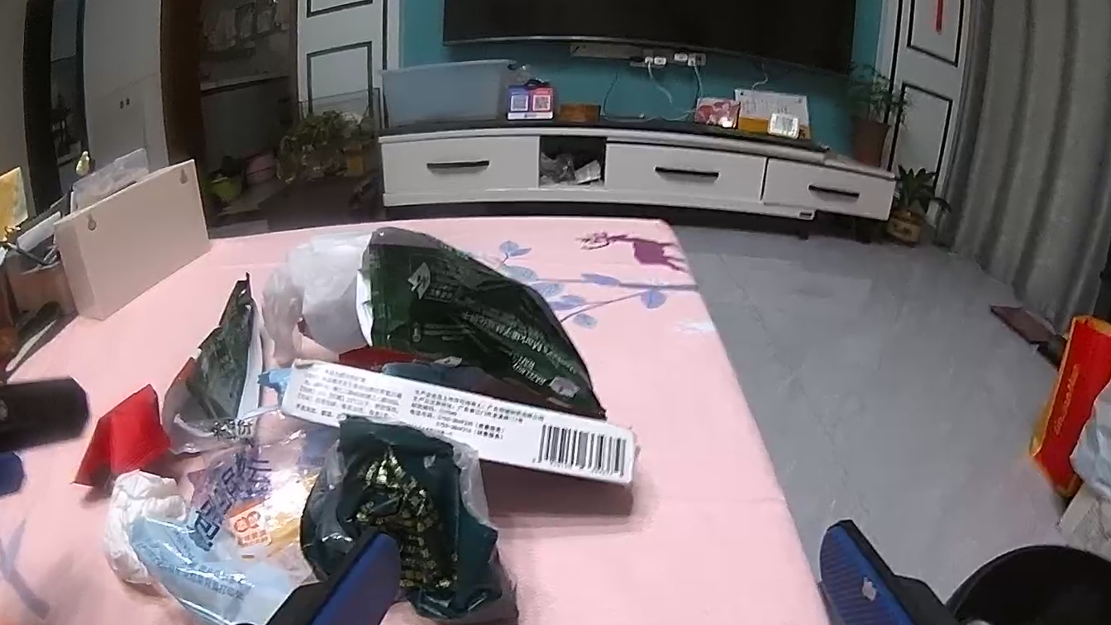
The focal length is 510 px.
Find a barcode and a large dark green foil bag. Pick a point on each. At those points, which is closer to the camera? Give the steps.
Barcode: pixel (584, 450), depth: about 18.4 cm
Large dark green foil bag: pixel (473, 323), depth: about 21.2 cm
Depths: 18.4 < 21.2
Closer: barcode
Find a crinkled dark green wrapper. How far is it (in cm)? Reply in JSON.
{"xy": [410, 522], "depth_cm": 13.4}
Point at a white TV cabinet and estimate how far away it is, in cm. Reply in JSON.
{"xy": [638, 175], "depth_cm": 173.1}
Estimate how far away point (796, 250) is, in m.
1.769
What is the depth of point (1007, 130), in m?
1.582
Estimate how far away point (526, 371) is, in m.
0.227
